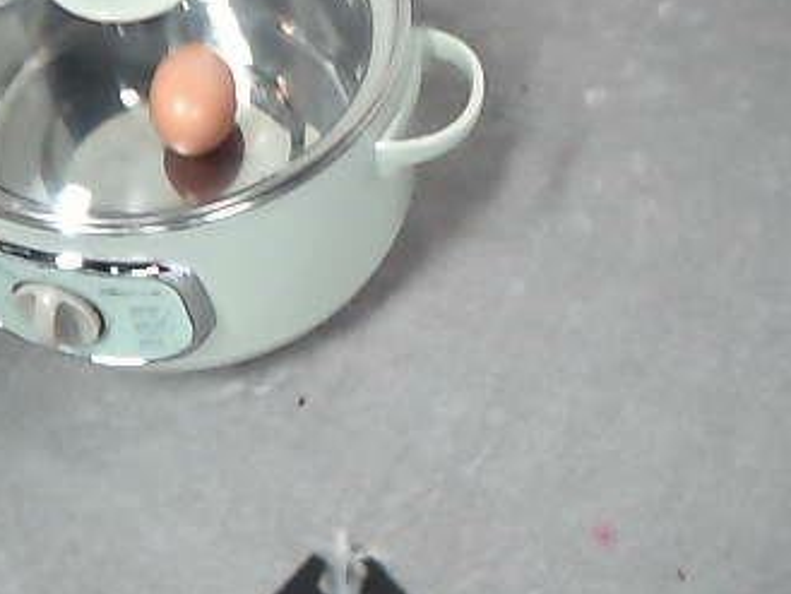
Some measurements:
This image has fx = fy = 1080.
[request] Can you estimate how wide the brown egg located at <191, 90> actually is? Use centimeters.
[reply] 4.0 cm
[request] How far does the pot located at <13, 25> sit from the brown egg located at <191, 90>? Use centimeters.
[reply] 9.4 cm
